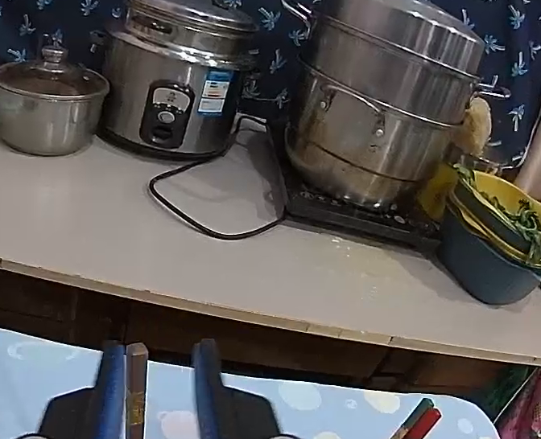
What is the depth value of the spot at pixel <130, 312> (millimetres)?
599 millimetres.
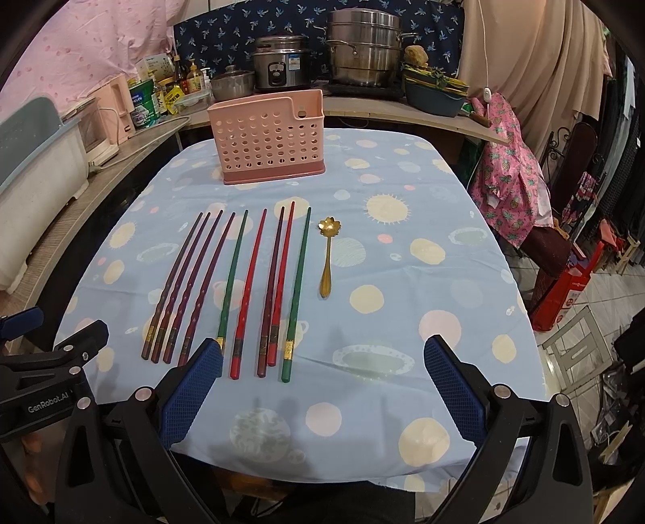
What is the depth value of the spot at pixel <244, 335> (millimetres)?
233 millimetres.
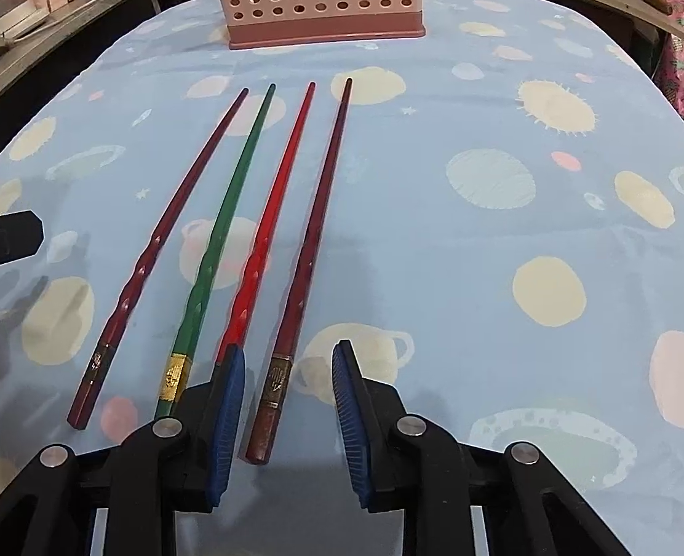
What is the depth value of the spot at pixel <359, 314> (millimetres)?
148 millimetres.
